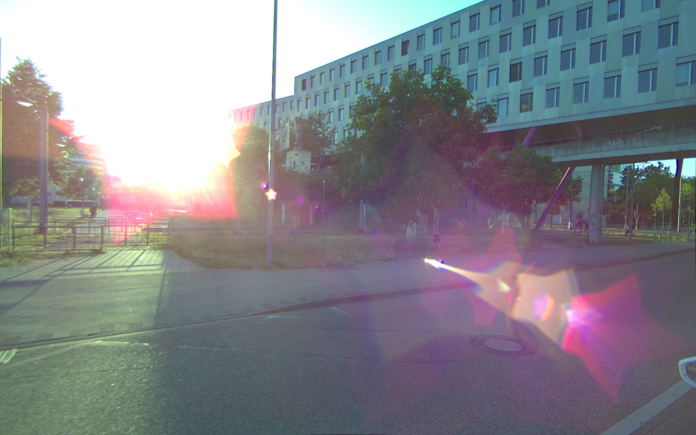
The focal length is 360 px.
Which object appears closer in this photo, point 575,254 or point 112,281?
point 112,281

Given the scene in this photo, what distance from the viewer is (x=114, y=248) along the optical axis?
1147 cm

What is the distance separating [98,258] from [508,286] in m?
10.1

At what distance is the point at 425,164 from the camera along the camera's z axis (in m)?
14.2

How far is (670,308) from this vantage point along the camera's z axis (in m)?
6.25

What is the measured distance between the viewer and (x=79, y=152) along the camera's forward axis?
26411mm

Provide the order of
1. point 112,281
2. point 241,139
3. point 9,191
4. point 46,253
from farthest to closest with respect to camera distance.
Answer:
point 241,139, point 9,191, point 46,253, point 112,281

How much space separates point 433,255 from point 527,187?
990cm

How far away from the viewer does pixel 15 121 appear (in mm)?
22479

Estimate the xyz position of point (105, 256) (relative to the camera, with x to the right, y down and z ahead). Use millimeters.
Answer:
(-6497, 936, 9456)

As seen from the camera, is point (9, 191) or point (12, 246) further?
point (9, 191)

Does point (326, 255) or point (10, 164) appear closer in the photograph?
point (326, 255)

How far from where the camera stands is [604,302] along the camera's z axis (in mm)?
6658

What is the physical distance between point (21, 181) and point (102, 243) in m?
15.8

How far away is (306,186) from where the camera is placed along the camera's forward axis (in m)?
32.7

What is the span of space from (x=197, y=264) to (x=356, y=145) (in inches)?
332

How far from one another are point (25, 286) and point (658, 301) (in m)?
11.4

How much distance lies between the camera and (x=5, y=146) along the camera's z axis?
2143 cm

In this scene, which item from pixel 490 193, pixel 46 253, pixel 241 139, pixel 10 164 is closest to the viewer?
pixel 46 253

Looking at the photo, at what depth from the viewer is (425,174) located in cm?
1315

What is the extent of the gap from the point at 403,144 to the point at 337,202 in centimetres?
1621

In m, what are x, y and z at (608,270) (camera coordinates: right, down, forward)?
(8.16, 1.52, 11.28)

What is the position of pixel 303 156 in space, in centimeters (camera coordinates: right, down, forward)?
(-615, -800, 4627)
